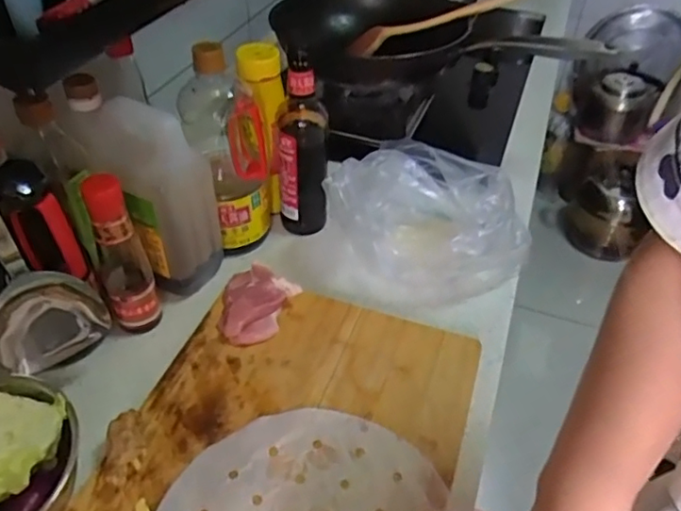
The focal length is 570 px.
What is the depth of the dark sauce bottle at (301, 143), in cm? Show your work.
Endpoints: (301, 51), (299, 235)
True size ≈ 22.9 cm
Size in the image = √((301 - 299)² + (235 - 51)²) = 184 px
Depth = focal length × true size / size in the image = 570 × 22.9 / 184 = 70.9 cm
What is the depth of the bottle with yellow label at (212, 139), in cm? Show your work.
Endpoints: (194, 44), (261, 242)
True size ≈ 24.9 cm
Size in the image = √((261 - 194)² + (242 - 44)²) = 209 px
Depth = focal length × true size / size in the image = 570 × 24.9 / 209 = 67.9 cm
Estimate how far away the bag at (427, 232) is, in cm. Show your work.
Endpoints: (335, 224), (526, 226)
True size ≈ 23.2 cm
Size in the image = √((526 - 335)² + (226 - 224)²) = 191 px
Depth = focal length × true size / size in the image = 570 × 23.2 / 191 = 69.2 cm
